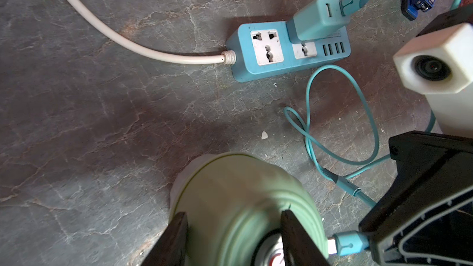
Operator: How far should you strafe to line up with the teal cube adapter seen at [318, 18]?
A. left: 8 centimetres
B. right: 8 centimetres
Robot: B. right: 8 centimetres
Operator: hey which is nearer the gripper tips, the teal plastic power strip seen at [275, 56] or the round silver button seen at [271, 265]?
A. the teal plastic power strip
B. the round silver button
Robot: B. the round silver button
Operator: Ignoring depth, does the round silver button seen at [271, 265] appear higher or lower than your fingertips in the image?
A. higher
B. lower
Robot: B. lower
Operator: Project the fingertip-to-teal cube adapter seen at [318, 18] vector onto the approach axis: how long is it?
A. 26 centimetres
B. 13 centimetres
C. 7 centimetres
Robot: B. 13 centimetres
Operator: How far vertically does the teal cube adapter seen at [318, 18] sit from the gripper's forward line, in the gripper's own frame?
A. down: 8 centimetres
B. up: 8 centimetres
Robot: B. up: 8 centimetres
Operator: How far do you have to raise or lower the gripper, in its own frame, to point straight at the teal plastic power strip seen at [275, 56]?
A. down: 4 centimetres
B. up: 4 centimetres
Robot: B. up: 4 centimetres
